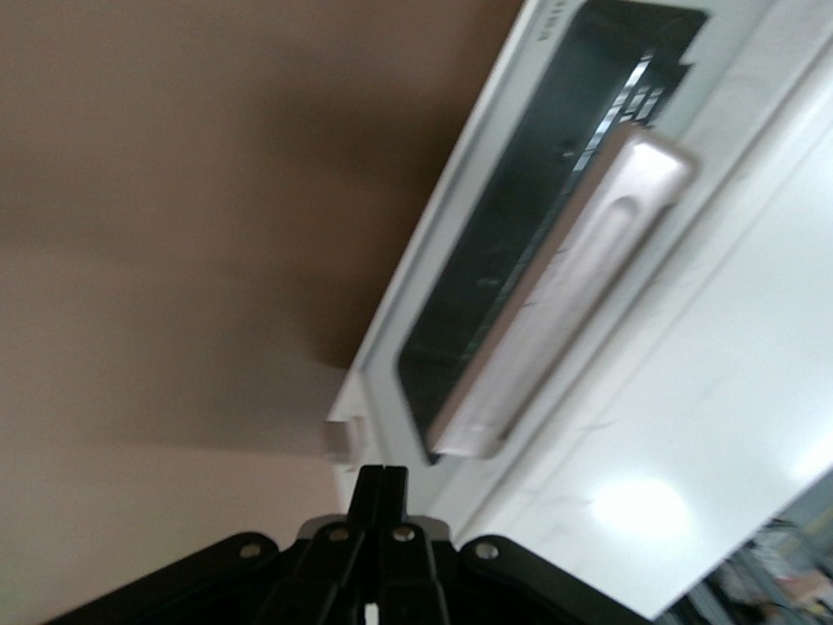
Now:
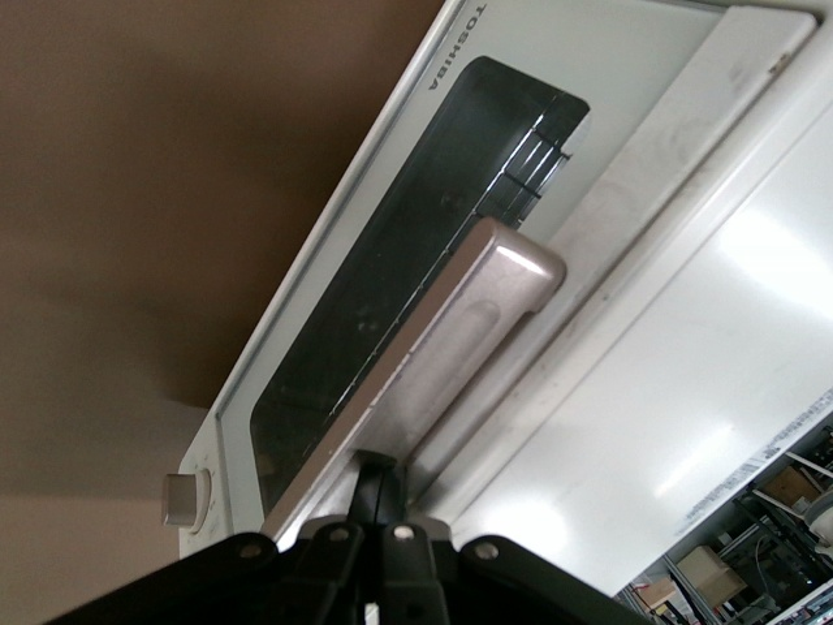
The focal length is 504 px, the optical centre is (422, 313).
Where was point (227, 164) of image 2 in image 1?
[355, 141]
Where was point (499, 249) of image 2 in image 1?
[635, 148]
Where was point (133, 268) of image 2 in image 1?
[283, 244]
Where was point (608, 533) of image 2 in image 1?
[753, 443]
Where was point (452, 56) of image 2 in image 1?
[557, 5]
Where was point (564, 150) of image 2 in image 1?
[683, 61]
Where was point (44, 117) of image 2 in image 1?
[215, 118]
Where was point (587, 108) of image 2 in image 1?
[705, 17]
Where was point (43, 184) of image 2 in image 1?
[214, 175]
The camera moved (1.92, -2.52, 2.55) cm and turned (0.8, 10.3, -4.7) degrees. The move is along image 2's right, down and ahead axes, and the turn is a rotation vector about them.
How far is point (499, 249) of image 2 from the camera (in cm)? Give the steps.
In image 1: (635, 148)
Lens distortion: small
With the camera's turn undone = (635, 148) rotated by (-0.8, -10.3, 4.7) degrees = (546, 178)
Parallax in y = 178 - 249 = -71 px
Pixels from centre = 178 - 313 = -135 px
Depth = (focal length * move down - pixels from centre * move ahead) / parallax = (504 * (-2.52) - (-135) * 2.55) / (-71) = (-1270.08 - (-344.25)) / (-71) = -925.83 / (-71) = 13.0 cm
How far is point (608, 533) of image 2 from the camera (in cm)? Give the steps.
In image 1: (753, 443)
Lens distortion: small
With the camera's turn undone = (753, 443) rotated by (-0.8, -10.3, 4.7) degrees = (626, 459)
Parallax in y = 459 - 533 = -74 px
Pixels from centre = 459 - 313 = 146 px
Depth = (focal length * move down - pixels from centre * move ahead) / parallax = (504 * (-2.52) - 146 * 2.55) / (-74) = (-1270.08 - 372.3) / (-74) = -1642.38 / (-74) = 22.2 cm
